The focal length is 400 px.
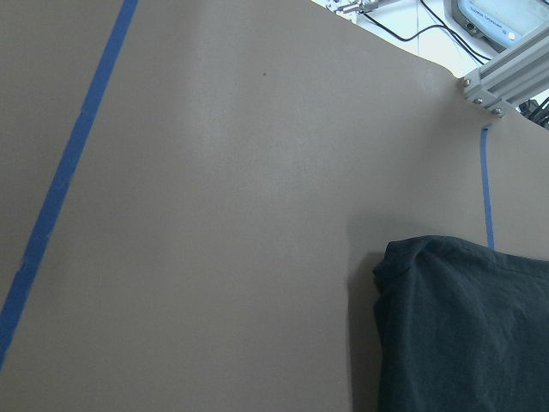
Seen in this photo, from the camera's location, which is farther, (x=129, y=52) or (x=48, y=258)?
(x=129, y=52)

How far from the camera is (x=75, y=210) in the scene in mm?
252

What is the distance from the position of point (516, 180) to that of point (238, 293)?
38.4 cm

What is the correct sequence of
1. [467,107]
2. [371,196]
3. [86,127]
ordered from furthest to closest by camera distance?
[467,107], [371,196], [86,127]

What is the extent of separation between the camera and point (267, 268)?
29.8 cm

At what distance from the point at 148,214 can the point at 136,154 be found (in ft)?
0.147

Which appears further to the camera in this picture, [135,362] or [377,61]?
[377,61]

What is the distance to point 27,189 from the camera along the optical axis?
0.244m

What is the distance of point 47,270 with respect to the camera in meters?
0.235

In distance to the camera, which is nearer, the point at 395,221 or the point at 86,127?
the point at 86,127

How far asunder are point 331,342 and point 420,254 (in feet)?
0.407

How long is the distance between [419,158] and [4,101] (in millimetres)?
360

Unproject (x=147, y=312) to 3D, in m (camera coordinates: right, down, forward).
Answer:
(-0.080, 0.066, 0.252)

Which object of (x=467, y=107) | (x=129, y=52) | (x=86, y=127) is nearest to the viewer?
(x=86, y=127)

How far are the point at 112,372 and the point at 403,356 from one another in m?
0.213

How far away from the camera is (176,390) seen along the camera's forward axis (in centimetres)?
24.5

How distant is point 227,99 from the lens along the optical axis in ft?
1.082

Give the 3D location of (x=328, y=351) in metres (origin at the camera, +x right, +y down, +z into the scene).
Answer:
(0.041, 0.107, 0.299)

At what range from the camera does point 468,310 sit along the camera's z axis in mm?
373

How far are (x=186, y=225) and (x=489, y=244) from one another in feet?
1.051

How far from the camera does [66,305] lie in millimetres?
234

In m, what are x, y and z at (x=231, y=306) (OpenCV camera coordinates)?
(-0.030, 0.068, 0.277)

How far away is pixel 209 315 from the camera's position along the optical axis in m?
0.269
